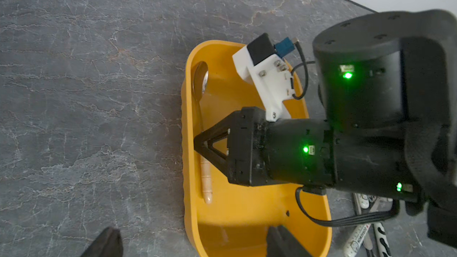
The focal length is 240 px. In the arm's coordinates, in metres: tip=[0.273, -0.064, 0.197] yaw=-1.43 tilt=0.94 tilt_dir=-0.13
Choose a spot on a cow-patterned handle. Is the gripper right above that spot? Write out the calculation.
Cow-patterned handle: pixel (380, 234)
Spot straight below the gripper: (133, 223)
Error right in the image ≈ 0.358 m
Error up in the image ≈ -0.017 m
Image right, in the arm's axes = (cos(yaw), sin(yaw)) = (cos(-1.43), sin(-1.43)) = (0.140, -0.990)
Image up, in the arm's axes = (-sin(yaw), cos(yaw)) = (0.990, 0.140)
Move = error right * image right + error up * image up = 0.358 * (0.140, -0.990) + (-0.017) * (0.990, 0.140) = (0.033, -0.357) m
New position = tip + move = (0.273, -0.064) + (0.033, -0.357) = (0.306, -0.421) m
Distance to move = sqrt(0.033^2 + (-0.357)^2) = 0.359 m
Lined up (within 0.02 m)? 0.359 >= 0.02, so no
